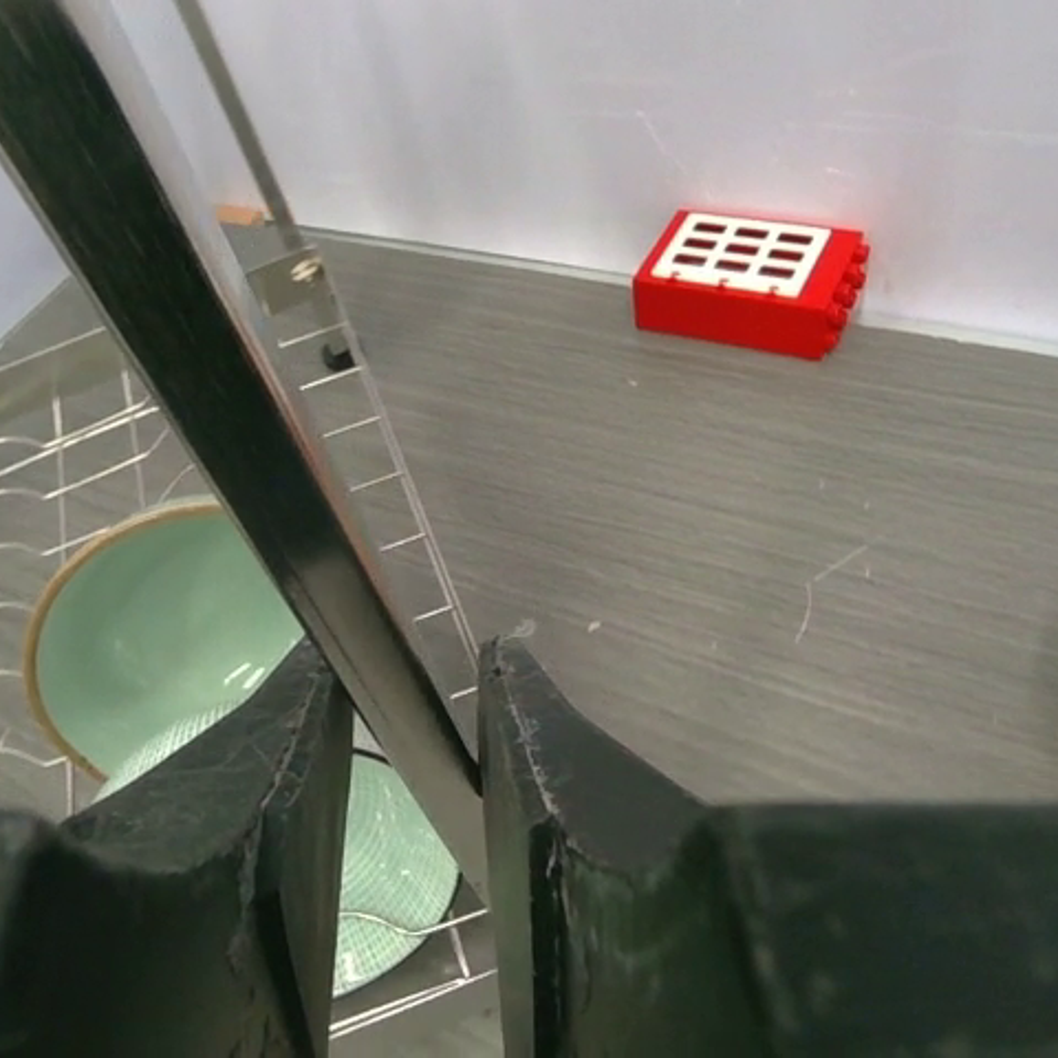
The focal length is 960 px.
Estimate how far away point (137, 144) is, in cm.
7.1
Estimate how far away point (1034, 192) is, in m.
0.409
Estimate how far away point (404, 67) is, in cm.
53.6
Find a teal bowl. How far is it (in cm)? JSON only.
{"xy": [162, 622], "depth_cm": 32.7}
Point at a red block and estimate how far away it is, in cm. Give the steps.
Position in the image: (746, 281)
Edges: (646, 262), (856, 299)
Span in the image = √((856 − 646)² + (299 − 262)²) = 213 px
True span ≈ 10.3 cm
Distance from the camera = focal length × true span / span in the image = 960 × 10.3 / 213 = 46.4 cm
